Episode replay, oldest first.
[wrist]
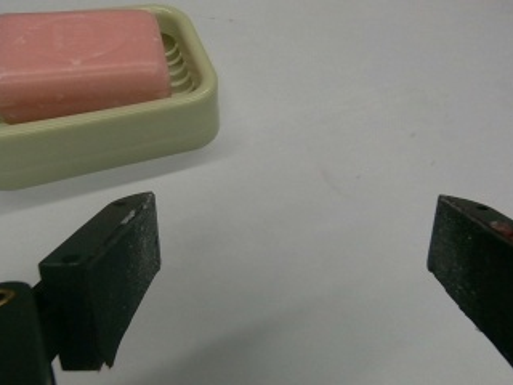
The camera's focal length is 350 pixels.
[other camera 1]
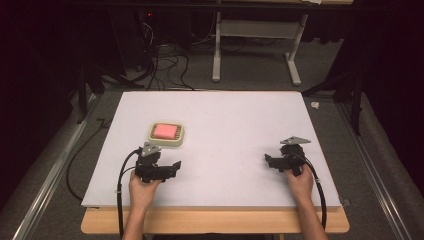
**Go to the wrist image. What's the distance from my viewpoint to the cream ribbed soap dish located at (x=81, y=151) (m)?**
About 0.162 metres from the camera.

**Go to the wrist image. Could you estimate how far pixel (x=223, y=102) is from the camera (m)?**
It's 0.212 metres away.

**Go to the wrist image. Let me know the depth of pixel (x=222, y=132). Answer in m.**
It's roughly 0.199 metres from the lens.

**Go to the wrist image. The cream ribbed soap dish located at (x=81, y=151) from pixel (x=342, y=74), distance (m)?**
Around 0.174 metres.

